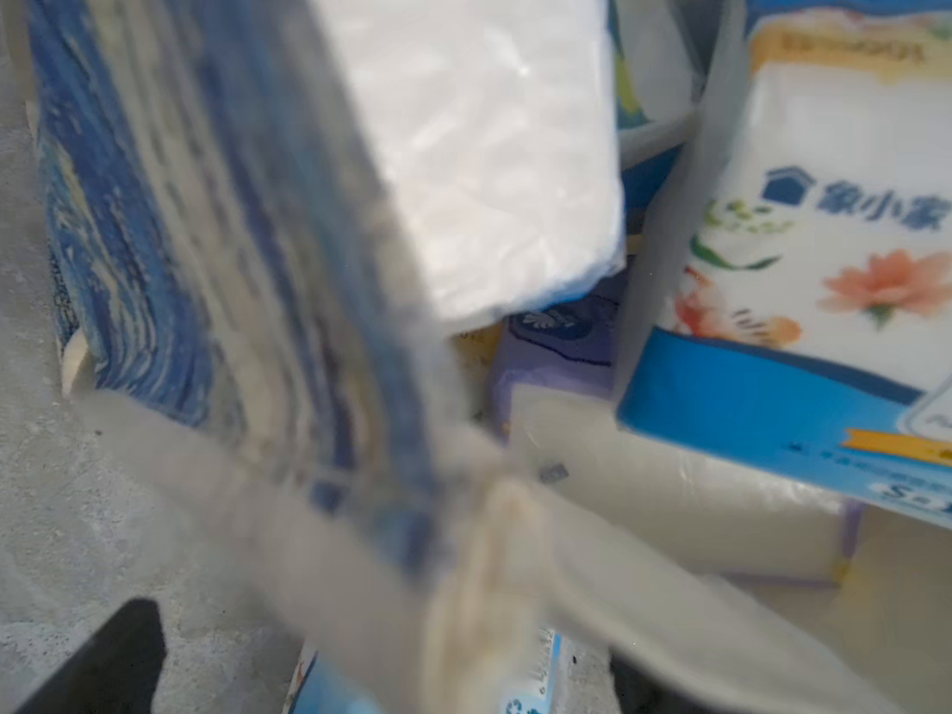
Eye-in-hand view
Query: What tool-frame translation puts the tip on the floral blue-and-white tissue pack near <932, 266>?
A: 8cm to the right / 5cm up / 2cm forward
B: 8cm to the left / 5cm down / 2cm forward
C: 8cm to the right / 5cm down / 2cm forward
D: 8cm to the left / 5cm up / 2cm forward
Result: A
